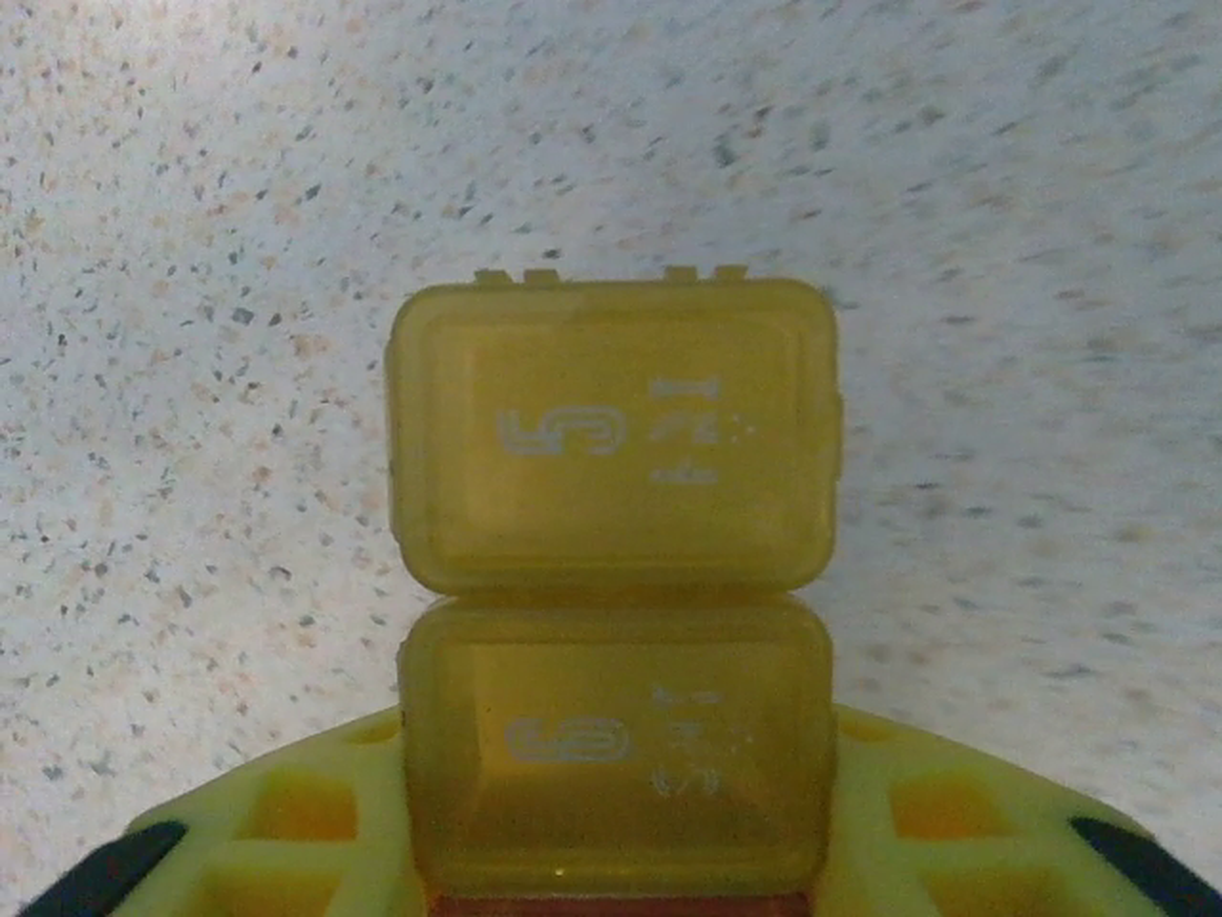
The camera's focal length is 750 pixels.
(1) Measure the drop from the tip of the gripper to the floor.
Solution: The drop is 3.0 centimeters.
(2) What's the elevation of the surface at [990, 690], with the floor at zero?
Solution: Its height is 0.0 centimeters.
